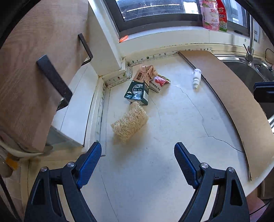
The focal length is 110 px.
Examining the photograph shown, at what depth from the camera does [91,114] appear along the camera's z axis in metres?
0.250

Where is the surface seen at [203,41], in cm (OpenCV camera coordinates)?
(32.1, -35.5, 33.2)

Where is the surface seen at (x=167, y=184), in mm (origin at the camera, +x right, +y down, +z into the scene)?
(55, 123, 152)

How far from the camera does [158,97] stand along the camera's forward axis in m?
0.272

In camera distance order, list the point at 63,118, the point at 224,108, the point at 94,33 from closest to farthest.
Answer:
the point at 63,118, the point at 224,108, the point at 94,33

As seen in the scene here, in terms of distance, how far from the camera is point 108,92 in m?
0.345

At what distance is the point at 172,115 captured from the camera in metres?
0.229

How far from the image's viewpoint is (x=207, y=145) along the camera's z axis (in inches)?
6.59

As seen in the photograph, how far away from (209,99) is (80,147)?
32.7cm

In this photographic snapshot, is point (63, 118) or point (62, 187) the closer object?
point (63, 118)

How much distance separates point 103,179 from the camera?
187 mm

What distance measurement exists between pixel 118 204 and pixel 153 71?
1.023ft

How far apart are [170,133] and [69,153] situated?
0.768 ft

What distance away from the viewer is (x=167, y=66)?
345mm

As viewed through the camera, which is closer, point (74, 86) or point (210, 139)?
point (210, 139)

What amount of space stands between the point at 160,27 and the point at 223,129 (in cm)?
50.7

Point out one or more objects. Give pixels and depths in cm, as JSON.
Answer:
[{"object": "loofah scrubber", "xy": [130, 120], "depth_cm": 20.1}]

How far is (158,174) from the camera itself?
0.550 ft
